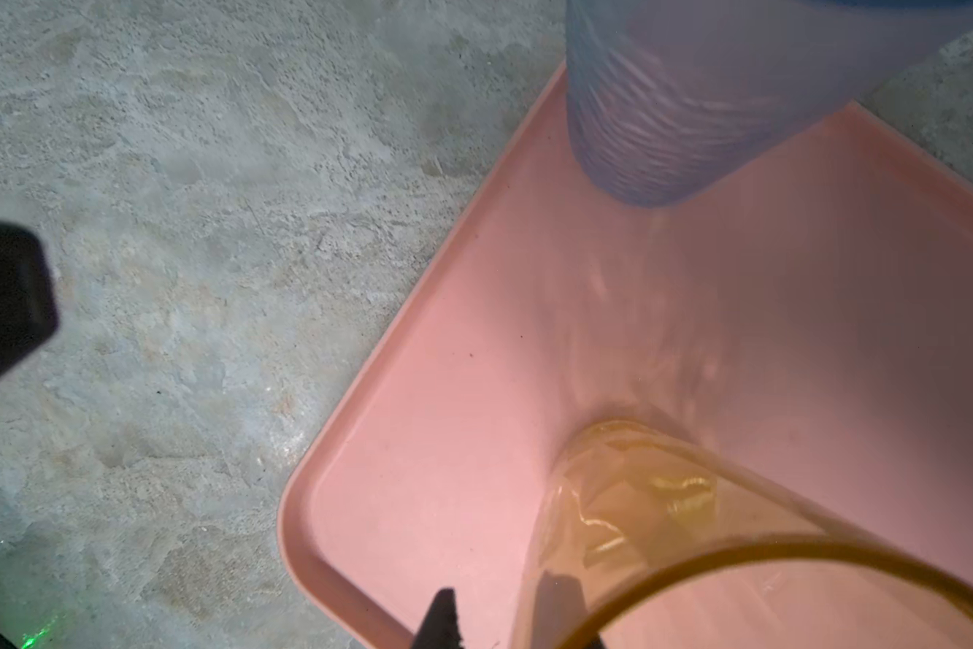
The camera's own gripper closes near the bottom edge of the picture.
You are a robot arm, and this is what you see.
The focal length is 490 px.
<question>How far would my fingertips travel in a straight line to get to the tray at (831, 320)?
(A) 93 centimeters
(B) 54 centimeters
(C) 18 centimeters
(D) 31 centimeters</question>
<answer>C</answer>
